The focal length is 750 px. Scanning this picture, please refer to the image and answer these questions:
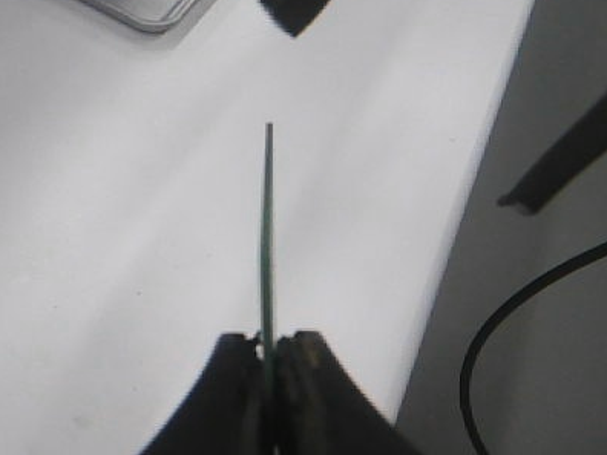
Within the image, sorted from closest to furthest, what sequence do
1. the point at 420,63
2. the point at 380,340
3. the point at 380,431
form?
the point at 380,431 < the point at 380,340 < the point at 420,63

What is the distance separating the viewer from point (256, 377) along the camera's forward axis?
0.098 m

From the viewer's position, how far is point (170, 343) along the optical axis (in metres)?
0.311

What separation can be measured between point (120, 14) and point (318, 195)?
0.482ft

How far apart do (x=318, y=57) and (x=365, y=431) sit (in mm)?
378

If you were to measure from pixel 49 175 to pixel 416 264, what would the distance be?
180 mm

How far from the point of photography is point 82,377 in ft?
0.955

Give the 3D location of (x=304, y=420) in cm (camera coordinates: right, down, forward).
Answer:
(0.0, 2.2, 8.7)

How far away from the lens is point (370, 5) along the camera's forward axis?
19.06 inches

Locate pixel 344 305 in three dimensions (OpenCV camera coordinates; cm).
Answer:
(1.9, 3.6, 34.9)

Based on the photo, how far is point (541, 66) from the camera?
0.503 m

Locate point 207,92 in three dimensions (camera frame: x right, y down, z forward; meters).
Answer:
(-0.051, -0.072, 0.398)

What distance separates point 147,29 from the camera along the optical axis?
406 millimetres

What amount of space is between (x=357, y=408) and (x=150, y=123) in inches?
12.04

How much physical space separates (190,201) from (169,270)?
0.133 feet

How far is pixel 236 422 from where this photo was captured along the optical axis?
0.282 ft

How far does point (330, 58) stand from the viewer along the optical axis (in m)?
0.443

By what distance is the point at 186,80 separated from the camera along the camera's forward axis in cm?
39.8

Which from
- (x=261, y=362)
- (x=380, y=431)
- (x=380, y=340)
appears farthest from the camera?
(x=380, y=340)

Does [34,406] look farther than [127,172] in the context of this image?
No

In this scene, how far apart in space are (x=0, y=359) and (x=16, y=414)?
0.023m

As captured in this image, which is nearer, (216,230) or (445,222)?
(216,230)

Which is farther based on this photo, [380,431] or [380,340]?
[380,340]
